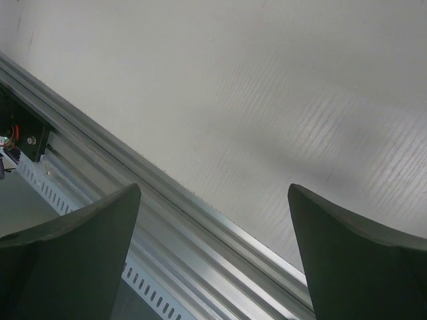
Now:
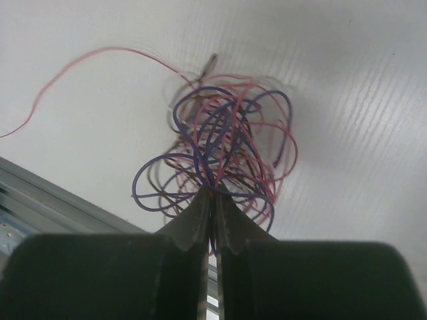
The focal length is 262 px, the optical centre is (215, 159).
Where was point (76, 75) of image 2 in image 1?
[155, 30]
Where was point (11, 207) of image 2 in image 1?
[57, 146]
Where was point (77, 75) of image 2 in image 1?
[156, 30]
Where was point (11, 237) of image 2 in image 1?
[49, 176]
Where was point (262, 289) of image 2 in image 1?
on the gripper
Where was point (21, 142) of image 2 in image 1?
[87, 86]
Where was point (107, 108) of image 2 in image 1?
[175, 62]
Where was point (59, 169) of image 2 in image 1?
[114, 114]
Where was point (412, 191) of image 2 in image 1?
out of view
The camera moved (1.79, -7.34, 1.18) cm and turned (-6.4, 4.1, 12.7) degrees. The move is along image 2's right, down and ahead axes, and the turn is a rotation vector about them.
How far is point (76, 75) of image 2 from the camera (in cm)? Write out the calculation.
In image 1: (155, 30)
Lens distortion: small
Without the rotation = (155, 30) rotated by (6.4, -4.1, -12.7) degrees = (98, 8)
Shift in y = 8 − 75 = -67 px
Pixels from centre = 8 − 159 = -151 px
Depth = (focal length × move down − pixels from centre × move ahead) / shift = (262 × (-7.34) − (-151) × 1.18) / (-67) = (-1923.08 − (-178.18)) / (-67) = -1744.9 / (-67) = 26.0 cm
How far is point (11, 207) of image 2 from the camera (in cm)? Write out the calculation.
In image 1: (57, 146)
Lens distortion: too large to triangulate
Depth by eye ≈ 36.5 cm
